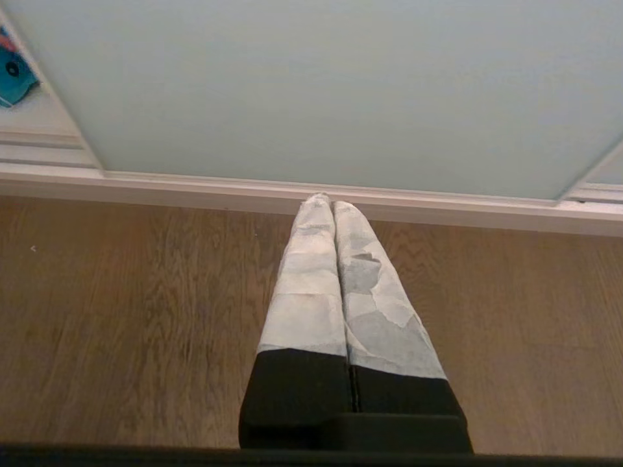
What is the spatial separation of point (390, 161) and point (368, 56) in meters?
0.21

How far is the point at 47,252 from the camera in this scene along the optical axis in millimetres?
727

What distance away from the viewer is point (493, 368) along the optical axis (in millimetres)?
701

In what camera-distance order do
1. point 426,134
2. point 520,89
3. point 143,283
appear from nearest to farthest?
point 520,89 → point 426,134 → point 143,283

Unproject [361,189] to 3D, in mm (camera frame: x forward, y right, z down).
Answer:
(736, 87, -78)

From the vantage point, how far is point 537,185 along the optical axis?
0.71 m

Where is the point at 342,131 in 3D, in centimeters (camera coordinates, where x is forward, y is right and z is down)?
(60.8, 4.4, -14.7)

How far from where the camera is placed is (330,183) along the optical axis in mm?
725

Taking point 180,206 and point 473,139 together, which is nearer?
point 473,139

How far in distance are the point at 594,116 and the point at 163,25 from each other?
1.859ft

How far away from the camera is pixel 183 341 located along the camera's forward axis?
0.68 meters

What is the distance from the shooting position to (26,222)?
0.75 m

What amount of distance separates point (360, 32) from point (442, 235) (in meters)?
0.45

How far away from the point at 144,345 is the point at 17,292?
0.25 meters

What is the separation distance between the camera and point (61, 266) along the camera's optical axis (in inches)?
28.20

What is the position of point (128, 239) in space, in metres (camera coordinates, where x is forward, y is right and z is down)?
(0.751, -0.336, 0.010)

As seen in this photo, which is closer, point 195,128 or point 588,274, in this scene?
point 195,128

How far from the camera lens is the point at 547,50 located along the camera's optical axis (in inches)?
19.09

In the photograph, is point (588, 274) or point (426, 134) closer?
point (426, 134)

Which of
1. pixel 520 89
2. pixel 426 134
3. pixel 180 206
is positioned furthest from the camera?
pixel 180 206

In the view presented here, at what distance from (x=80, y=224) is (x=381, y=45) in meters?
0.61

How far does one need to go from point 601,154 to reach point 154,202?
0.75 m

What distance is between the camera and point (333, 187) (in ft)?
2.39
